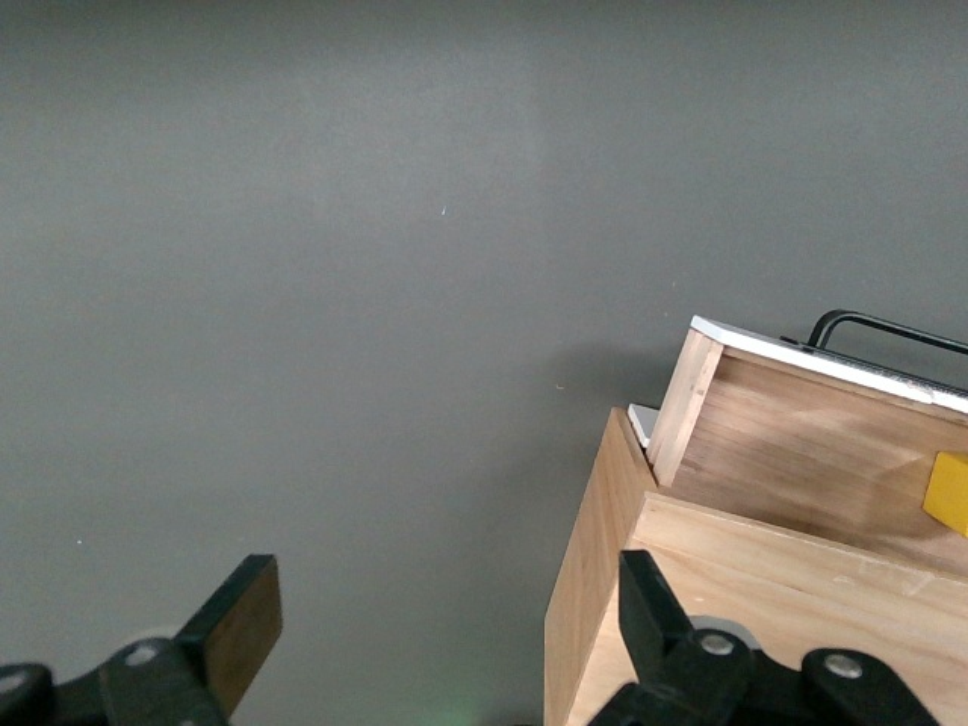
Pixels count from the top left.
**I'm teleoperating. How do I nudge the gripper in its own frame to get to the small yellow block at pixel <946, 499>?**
It's 34.6 centimeters to the right, 5.6 centimeters down and 25.9 centimeters forward.

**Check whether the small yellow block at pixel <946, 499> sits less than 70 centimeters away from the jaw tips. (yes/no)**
Yes.

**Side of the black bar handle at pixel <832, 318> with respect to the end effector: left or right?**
Easy: right.

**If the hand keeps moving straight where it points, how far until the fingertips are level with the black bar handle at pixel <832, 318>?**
25.0 centimeters from the fingertips.

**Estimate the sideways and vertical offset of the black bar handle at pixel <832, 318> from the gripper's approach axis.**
The in-plane displacement from the gripper axis to the black bar handle at pixel <832, 318> amounts to 25.0 centimeters to the right and 7.6 centimeters up.

